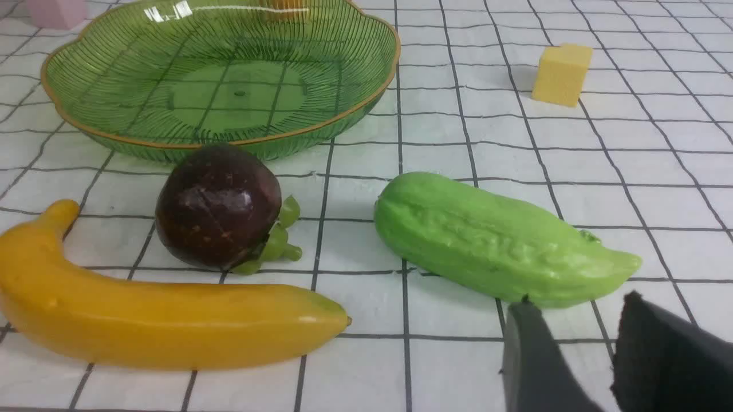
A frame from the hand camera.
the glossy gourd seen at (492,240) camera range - 24.3 cm
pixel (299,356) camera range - 23.8 cm
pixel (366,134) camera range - 37.4 cm
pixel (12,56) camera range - 44.9 cm
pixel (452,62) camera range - 45.5 cm
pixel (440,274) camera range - 26.8 cm
